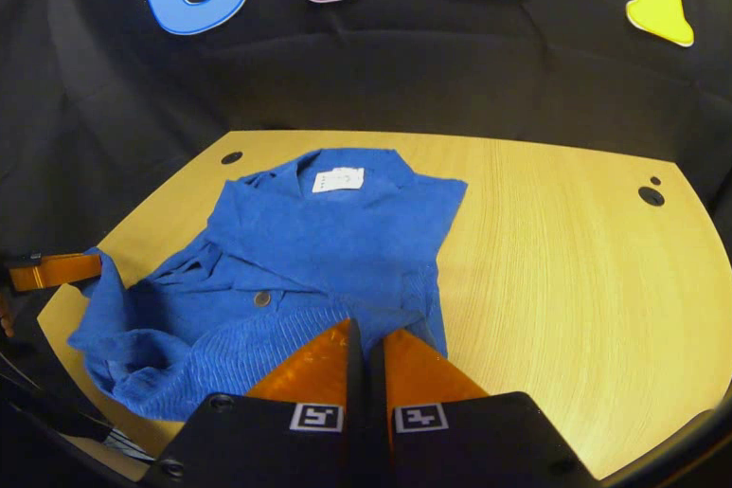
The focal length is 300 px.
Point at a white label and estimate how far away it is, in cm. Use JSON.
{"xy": [337, 180], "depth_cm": 49.5}
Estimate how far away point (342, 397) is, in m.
0.078
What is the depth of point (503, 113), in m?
0.483
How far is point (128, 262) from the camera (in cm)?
42.9
